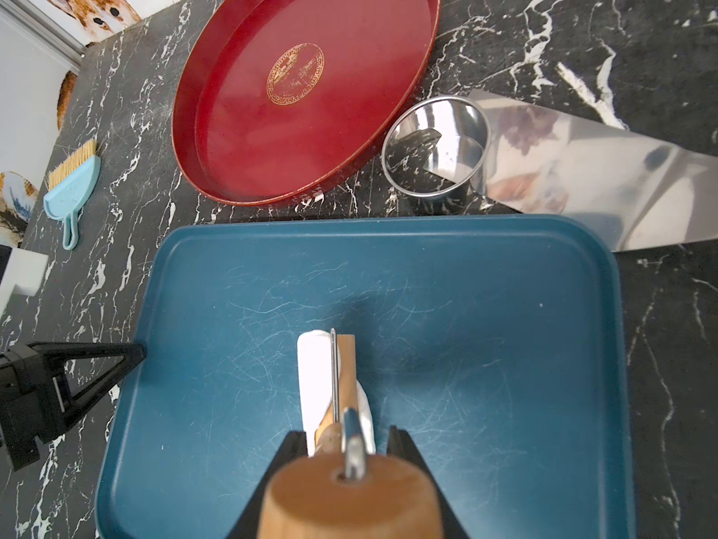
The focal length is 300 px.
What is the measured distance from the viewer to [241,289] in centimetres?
27.6

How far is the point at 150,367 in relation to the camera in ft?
0.972

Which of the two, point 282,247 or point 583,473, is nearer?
point 583,473

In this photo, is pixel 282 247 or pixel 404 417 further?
pixel 282 247

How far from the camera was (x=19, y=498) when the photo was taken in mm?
326

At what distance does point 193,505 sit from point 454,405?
22.6 cm

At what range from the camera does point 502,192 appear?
215 mm

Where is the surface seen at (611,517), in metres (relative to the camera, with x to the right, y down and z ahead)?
(0.126, 0.115, 0.153)

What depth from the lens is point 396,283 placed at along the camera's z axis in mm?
223

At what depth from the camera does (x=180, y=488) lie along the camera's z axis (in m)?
0.248

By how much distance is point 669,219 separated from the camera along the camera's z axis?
0.583 feet

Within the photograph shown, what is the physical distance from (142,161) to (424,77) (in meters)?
0.371

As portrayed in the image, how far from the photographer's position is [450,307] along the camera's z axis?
0.205 m

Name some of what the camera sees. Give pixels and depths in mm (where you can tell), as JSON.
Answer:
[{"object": "steel ring cutter", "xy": [437, 149]}, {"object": "metal scraper", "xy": [606, 178], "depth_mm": 194}, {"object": "white dough", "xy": [313, 373], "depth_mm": 166}, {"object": "wooden roller", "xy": [346, 368], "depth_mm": 167}, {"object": "red plate", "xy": [257, 116], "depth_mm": 329}, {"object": "blue tray", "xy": [491, 302], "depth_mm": 197}]

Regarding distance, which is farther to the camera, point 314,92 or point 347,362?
point 314,92

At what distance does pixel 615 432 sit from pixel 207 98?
471mm

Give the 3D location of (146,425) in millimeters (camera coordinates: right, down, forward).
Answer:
(-205, 140, 281)

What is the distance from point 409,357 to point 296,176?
18.6 cm
